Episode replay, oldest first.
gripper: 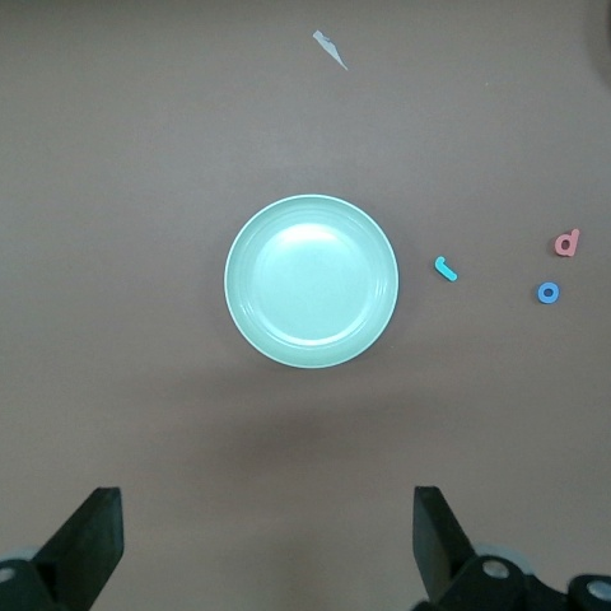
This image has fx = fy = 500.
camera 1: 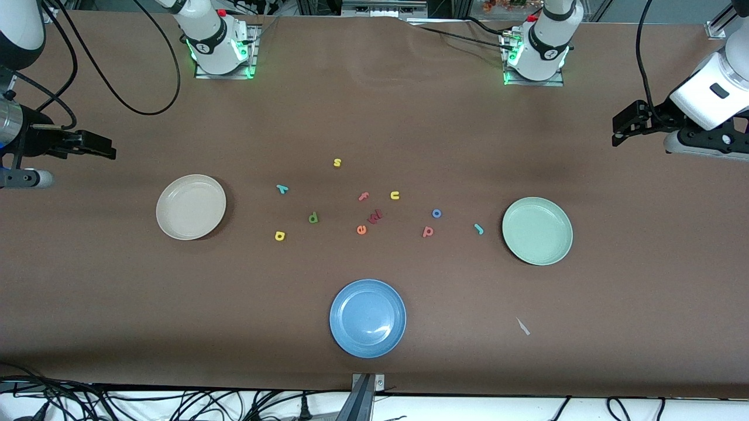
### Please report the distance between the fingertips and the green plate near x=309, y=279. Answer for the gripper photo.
around 429 millimeters

